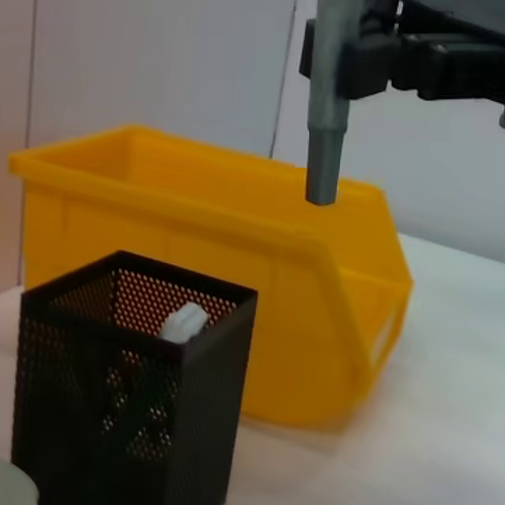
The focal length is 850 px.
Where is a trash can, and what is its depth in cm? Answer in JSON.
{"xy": [126, 414], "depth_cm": 32.8}
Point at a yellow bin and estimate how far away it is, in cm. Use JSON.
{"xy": [223, 214], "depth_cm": 44.0}
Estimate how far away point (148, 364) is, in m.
0.32
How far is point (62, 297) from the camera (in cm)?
35.3
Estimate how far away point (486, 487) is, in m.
0.47
